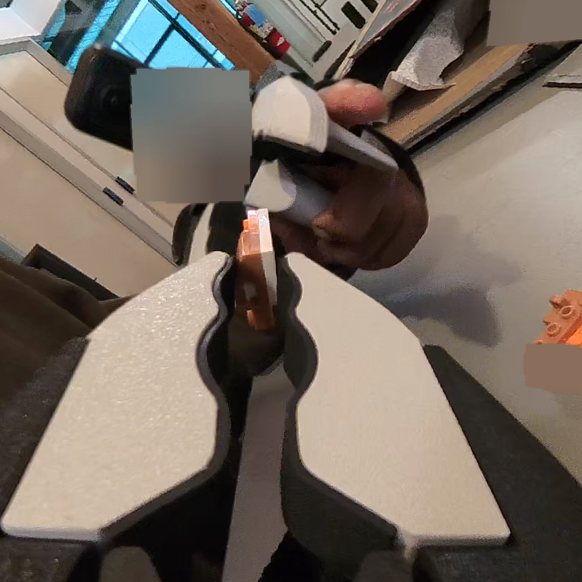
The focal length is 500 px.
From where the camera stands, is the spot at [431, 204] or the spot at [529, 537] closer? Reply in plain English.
Between the spot at [431, 204] and the spot at [529, 537], the lens is nearest to the spot at [529, 537].
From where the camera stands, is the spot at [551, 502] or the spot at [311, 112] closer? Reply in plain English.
Between the spot at [551, 502] and the spot at [311, 112], the lens is nearest to the spot at [551, 502].
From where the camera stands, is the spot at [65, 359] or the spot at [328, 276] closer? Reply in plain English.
Between the spot at [65, 359] and the spot at [328, 276], the lens is nearest to the spot at [65, 359].
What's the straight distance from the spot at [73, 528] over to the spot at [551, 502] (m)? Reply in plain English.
From the spot at [73, 528] to the spot at [551, 502] it is 0.063m.
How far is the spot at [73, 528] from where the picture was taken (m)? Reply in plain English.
From the lens, the spot at [73, 528] is about 0.062m away.
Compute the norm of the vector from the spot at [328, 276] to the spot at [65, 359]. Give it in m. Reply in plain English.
The 3D distance between the spot at [328, 276] and the spot at [65, 359] comes to 0.059m.
